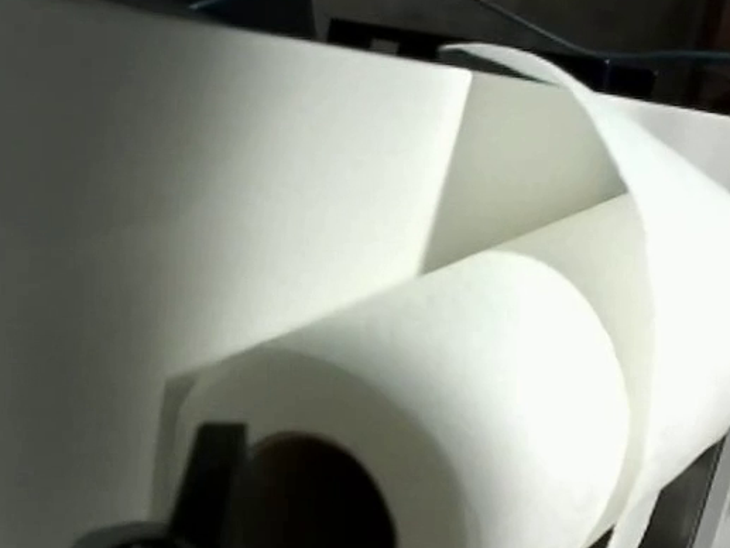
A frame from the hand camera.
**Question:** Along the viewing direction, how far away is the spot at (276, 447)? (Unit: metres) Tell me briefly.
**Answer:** From the lens, the spot at (276, 447) is about 0.225 metres away.

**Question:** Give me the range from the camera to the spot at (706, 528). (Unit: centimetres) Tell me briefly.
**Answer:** The distance between the lens and the spot at (706, 528) is 95.6 centimetres.

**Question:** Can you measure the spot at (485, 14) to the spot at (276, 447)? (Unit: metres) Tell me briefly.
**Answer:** The spot at (485, 14) and the spot at (276, 447) are 1.795 metres apart.

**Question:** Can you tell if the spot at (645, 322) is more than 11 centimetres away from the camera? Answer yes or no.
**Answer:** yes

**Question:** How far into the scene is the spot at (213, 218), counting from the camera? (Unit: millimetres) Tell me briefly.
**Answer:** In this image, the depth of the spot at (213, 218) is roughly 237 millimetres.

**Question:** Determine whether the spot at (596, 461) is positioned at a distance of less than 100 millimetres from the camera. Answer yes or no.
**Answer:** no

